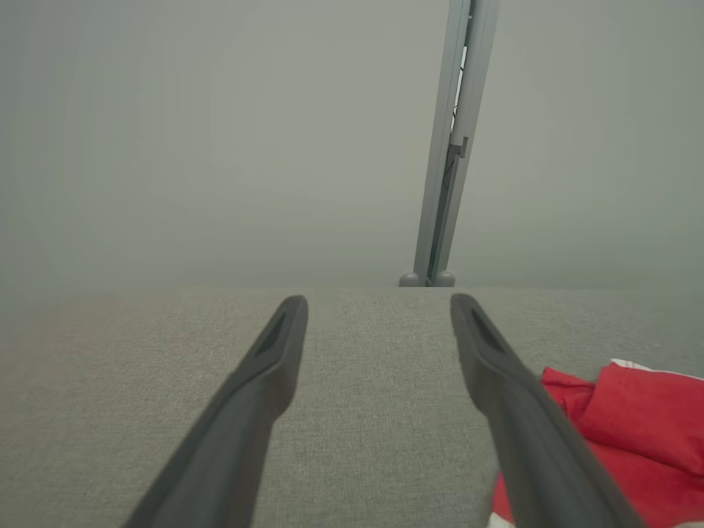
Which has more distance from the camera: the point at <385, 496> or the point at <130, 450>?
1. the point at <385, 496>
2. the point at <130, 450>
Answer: 2. the point at <130, 450>
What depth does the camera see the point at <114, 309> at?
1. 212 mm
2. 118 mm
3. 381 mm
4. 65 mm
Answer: 3. 381 mm
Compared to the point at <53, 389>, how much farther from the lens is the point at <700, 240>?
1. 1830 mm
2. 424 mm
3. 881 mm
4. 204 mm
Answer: 2. 424 mm
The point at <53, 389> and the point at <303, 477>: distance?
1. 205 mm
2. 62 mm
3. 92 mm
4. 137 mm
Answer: 1. 205 mm
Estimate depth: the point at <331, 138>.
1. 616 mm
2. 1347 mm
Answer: 1. 616 mm
